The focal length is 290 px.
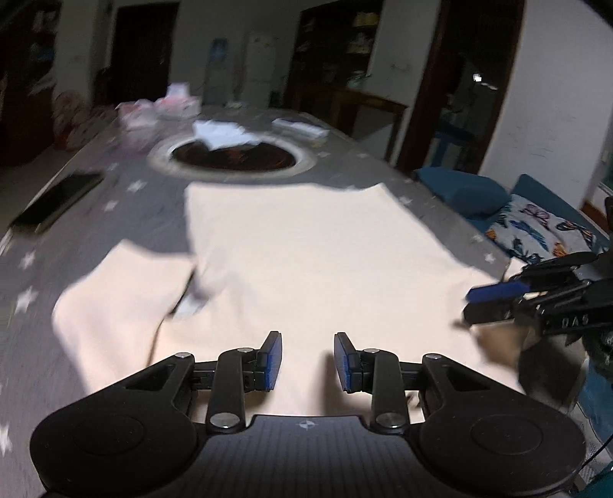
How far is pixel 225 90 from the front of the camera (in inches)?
152.82

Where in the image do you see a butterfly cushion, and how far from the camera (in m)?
[535, 233], 1.106 m

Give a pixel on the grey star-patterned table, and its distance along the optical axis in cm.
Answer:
(127,191), 31.1 cm

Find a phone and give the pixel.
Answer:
(58,203)

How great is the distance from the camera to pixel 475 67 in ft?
8.441

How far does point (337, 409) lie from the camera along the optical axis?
0.500 ft

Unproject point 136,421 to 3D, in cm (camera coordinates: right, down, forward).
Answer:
(-4.1, 3.6, 5.1)

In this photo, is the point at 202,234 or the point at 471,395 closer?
the point at 471,395

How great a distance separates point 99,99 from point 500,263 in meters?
4.576

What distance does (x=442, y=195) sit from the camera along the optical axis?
1.138 m

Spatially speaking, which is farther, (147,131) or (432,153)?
(432,153)

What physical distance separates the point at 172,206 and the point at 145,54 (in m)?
4.789

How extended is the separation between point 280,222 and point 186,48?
488.1 centimetres

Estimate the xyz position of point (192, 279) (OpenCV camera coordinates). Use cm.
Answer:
(-9.1, 0.8, 21.0)

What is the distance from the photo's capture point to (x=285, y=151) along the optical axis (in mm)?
537

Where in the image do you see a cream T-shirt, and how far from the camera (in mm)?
[306, 260], 254 mm

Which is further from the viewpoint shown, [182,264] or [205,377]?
[182,264]

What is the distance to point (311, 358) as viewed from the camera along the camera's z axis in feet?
0.578

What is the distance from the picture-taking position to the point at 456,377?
8.0 cm

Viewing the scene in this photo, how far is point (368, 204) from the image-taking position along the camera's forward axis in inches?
14.58

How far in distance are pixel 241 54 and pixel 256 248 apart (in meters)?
4.862
